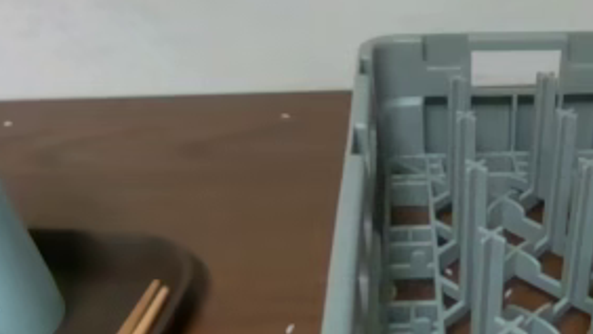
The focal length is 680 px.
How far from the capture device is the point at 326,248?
409mm

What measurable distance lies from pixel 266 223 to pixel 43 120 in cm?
27.1

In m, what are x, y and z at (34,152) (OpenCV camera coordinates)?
(-0.194, -0.011, 0.570)

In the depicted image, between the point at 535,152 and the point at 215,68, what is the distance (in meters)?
0.314

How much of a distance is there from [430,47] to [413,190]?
90mm

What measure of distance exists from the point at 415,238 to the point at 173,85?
32.1 centimetres

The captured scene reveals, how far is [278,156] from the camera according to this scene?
0.520 m

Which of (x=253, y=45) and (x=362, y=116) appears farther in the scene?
(x=253, y=45)

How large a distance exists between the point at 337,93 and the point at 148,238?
9.58 inches

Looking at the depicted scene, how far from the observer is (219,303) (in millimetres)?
379

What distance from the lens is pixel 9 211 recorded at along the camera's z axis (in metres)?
0.351

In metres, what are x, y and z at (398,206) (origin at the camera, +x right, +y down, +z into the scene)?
(0.064, 0.025, 0.424)

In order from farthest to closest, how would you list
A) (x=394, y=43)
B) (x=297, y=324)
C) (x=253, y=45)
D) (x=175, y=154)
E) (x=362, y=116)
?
(x=253, y=45) → (x=175, y=154) → (x=394, y=43) → (x=297, y=324) → (x=362, y=116)

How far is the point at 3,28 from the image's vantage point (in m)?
0.633

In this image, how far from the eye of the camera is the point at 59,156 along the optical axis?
0.558 metres

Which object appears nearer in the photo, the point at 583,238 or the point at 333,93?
the point at 583,238

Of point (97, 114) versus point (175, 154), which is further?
point (97, 114)

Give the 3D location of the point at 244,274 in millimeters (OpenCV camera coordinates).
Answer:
(-27, 61, 398)

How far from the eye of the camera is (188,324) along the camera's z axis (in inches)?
14.53

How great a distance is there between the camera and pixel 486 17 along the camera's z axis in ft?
1.853

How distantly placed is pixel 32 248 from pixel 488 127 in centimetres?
27.0

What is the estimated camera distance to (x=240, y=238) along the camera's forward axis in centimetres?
43.1

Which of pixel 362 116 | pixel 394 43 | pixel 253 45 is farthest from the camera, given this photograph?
pixel 253 45
